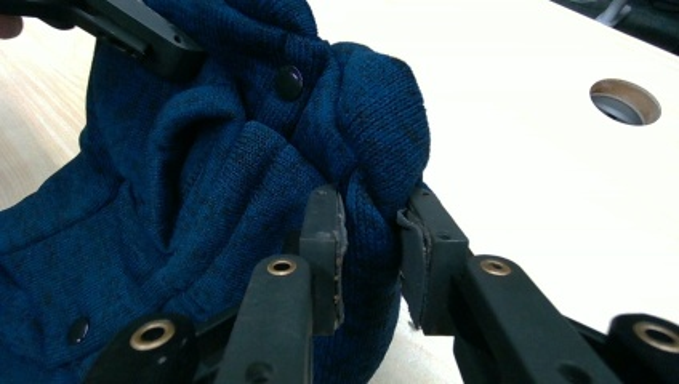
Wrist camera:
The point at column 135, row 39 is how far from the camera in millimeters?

The z-distance from the camera to the point at column 135, row 39 is 124 millimeters.

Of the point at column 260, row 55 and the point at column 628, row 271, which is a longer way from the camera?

Comparing the point at column 260, row 55 with the point at column 628, row 271, the object at greater depth is the point at column 628, row 271.

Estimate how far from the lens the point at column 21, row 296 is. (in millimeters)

The distance between the camera and the point at column 21, row 296 comes out to 186 millimeters.

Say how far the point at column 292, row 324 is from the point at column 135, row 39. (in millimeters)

From the point at column 292, row 324 to the point at column 135, row 39 it is 121 millimeters.

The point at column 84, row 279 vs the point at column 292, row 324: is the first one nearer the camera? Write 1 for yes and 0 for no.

0

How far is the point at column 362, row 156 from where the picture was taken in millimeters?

The distance between the camera and the point at column 362, row 156 comes out to 90 millimeters.

